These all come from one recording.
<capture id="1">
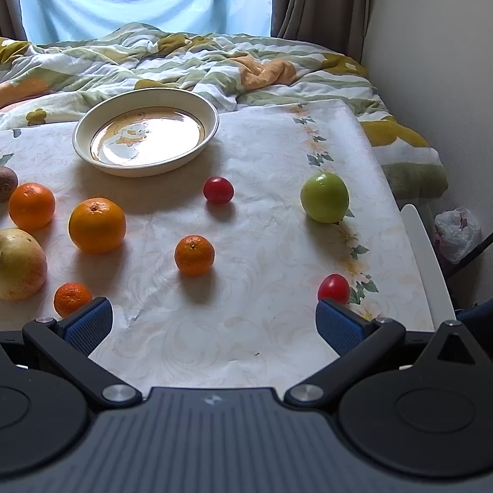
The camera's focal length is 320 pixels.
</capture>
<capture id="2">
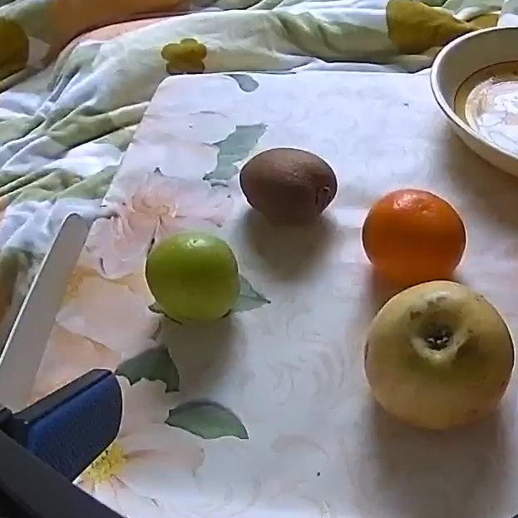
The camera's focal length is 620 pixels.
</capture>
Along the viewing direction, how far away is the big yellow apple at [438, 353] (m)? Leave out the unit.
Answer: 0.263
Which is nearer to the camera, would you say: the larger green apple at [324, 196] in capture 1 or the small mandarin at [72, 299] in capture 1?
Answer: small mandarin
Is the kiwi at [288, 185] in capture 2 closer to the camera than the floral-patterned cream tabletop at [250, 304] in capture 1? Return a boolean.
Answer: False
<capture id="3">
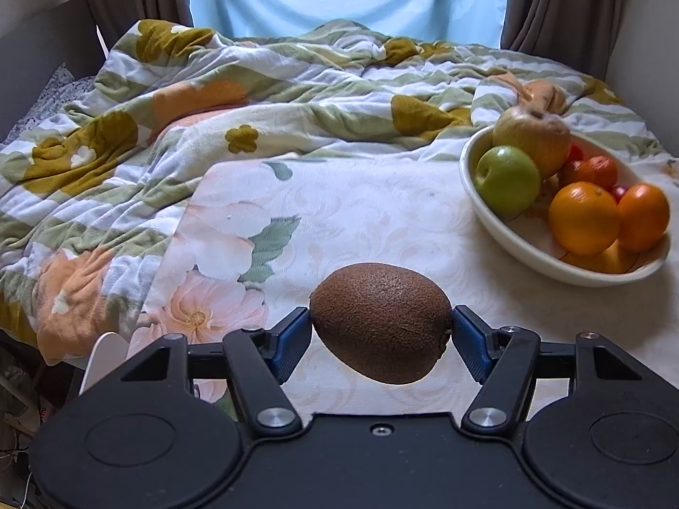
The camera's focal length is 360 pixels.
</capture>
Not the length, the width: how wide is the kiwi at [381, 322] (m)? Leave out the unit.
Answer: 0.054
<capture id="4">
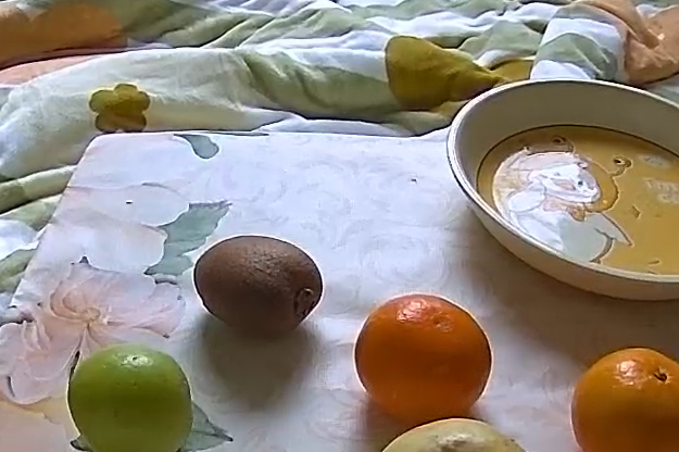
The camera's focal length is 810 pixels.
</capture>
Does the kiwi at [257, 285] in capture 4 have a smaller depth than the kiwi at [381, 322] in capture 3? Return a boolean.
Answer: False
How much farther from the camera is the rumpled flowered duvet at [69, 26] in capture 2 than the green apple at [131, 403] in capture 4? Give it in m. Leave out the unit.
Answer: 0.605
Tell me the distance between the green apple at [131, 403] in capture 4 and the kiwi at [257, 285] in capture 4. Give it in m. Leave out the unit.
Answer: 0.085
